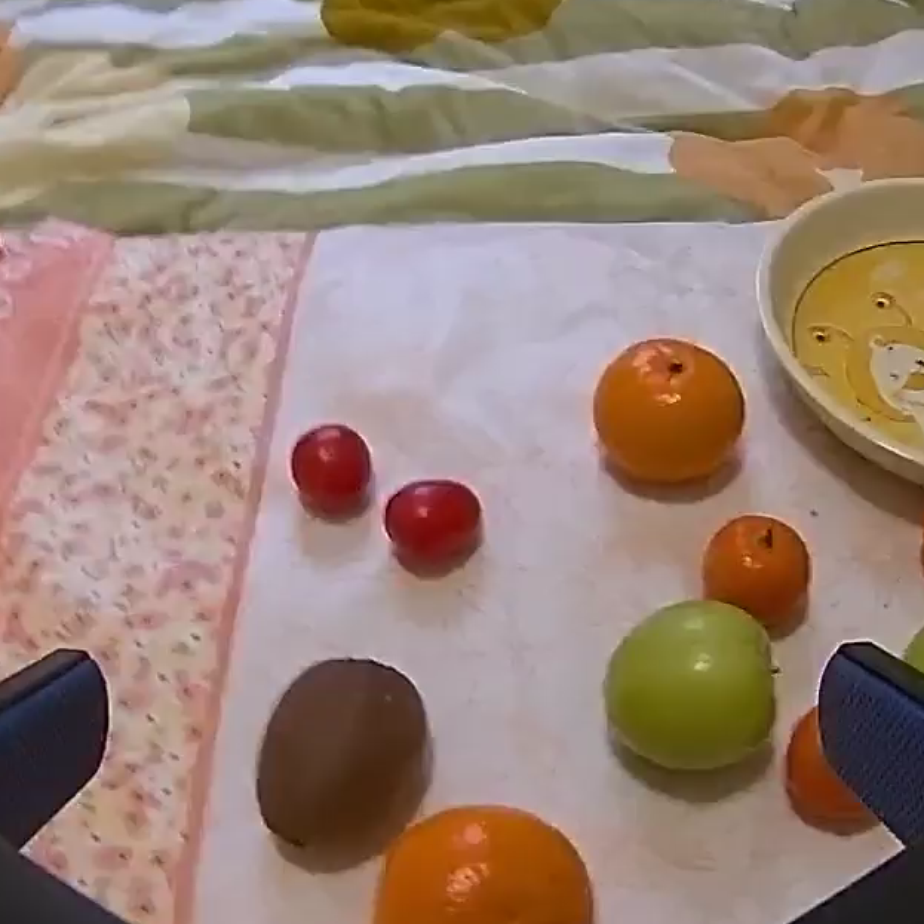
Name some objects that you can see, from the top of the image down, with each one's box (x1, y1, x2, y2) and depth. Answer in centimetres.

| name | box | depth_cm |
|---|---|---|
| orange fruit | [593, 338, 745, 485] | 40.4 |
| red cherry tomato | [289, 424, 372, 516] | 41.7 |
| red cherry tomato | [384, 479, 482, 571] | 39.5 |
| orange fruit | [703, 515, 810, 630] | 36.4 |
| green apple | [605, 601, 776, 771] | 31.6 |
| brown kiwi | [257, 657, 430, 854] | 32.0 |
| orange fruit | [783, 707, 874, 832] | 31.2 |

